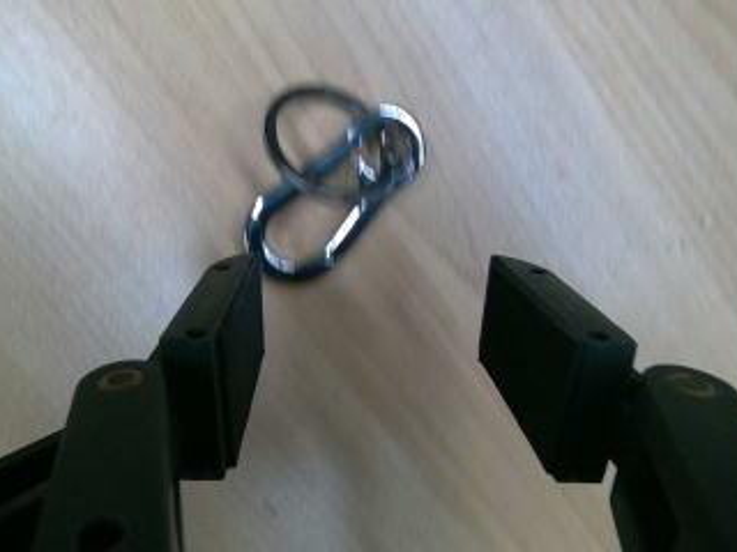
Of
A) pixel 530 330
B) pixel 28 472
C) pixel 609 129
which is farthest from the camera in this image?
pixel 609 129

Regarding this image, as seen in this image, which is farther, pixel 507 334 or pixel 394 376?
pixel 394 376

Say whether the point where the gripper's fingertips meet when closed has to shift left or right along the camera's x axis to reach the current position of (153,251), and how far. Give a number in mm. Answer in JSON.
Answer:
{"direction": "left", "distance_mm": 51}

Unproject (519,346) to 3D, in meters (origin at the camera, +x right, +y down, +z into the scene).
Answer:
(0.026, 0.012, 0.089)

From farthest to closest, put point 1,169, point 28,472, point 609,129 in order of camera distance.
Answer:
point 609,129
point 1,169
point 28,472

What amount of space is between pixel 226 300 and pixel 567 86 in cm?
9.6

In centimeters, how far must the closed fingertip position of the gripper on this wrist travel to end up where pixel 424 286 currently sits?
1.9

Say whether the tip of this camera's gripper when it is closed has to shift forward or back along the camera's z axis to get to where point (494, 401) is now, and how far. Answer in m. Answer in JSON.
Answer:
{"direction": "forward", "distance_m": 0.022}

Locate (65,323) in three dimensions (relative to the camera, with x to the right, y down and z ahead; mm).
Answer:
(-72, 11, 114)

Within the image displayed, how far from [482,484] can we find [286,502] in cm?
5.3

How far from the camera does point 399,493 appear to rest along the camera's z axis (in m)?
0.14

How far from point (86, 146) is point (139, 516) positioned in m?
0.09

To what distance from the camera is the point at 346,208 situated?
0.392ft

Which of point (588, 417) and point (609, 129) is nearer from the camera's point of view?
point (588, 417)

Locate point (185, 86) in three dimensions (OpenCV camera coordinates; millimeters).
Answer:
(-41, -43, 109)

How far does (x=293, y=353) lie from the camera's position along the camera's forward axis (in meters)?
0.12

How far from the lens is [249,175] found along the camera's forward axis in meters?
0.12

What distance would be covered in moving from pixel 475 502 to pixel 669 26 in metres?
0.13

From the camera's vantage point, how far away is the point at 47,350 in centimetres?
11.4

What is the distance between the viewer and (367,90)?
0.12m

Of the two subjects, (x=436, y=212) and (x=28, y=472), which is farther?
(x=436, y=212)

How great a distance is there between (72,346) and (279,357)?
0.163 feet

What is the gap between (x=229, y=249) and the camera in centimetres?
11.7

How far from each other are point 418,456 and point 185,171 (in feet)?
0.31

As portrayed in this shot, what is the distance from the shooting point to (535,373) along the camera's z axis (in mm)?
84

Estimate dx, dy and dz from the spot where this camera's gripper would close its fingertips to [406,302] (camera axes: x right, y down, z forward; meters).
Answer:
(0.009, 0.000, 0.013)

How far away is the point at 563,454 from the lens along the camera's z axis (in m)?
0.08
